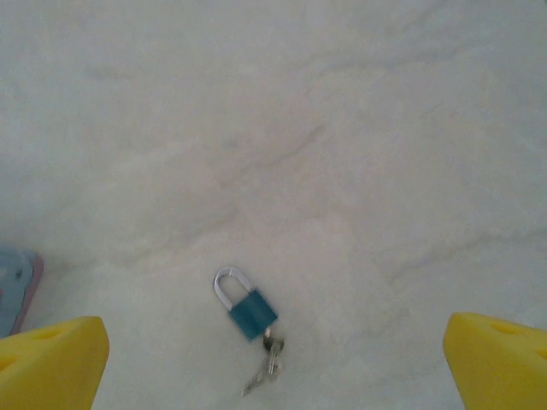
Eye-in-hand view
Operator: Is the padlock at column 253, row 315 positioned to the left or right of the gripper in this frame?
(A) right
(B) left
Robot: (B)
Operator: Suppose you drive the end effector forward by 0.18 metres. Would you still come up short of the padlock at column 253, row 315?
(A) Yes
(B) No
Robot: (B)
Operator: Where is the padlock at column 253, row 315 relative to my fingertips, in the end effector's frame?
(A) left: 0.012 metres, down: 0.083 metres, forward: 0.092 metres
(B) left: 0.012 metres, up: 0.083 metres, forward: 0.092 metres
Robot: (A)
